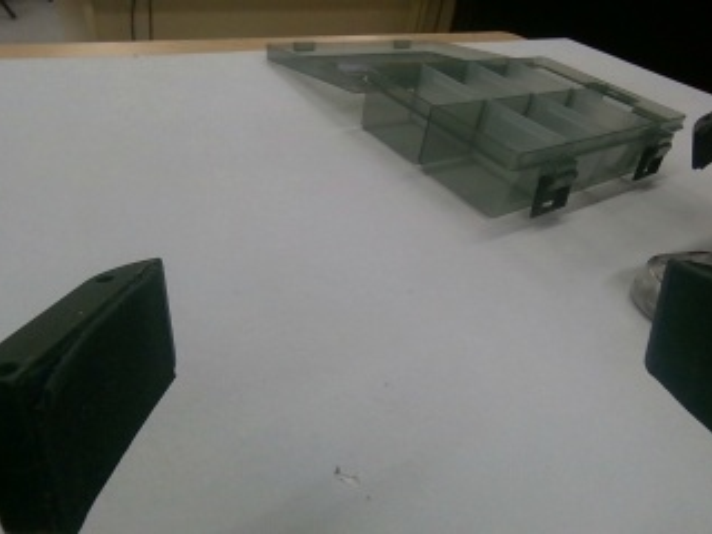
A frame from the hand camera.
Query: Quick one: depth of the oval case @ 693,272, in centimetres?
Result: That's 8.5 centimetres.
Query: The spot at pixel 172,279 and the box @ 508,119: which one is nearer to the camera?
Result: Should be the spot at pixel 172,279.
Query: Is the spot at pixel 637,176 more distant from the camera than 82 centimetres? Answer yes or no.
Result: No.
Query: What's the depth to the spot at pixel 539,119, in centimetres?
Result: 32.8 centimetres or so.
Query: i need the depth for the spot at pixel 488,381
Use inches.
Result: That's 7.1 inches.
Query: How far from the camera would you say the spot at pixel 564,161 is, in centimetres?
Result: Roughly 26.4 centimetres.
